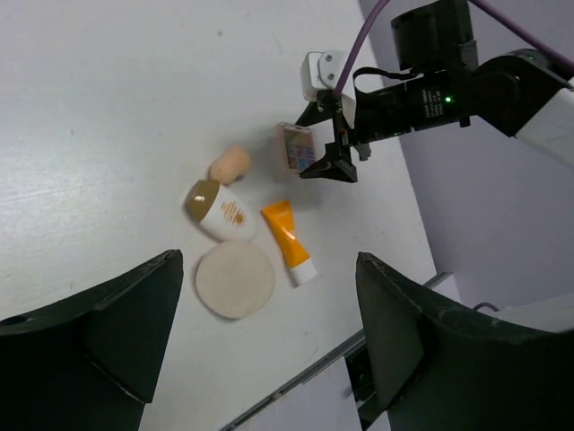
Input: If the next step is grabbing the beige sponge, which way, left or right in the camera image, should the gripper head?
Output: left
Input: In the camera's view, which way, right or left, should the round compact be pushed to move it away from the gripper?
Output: left
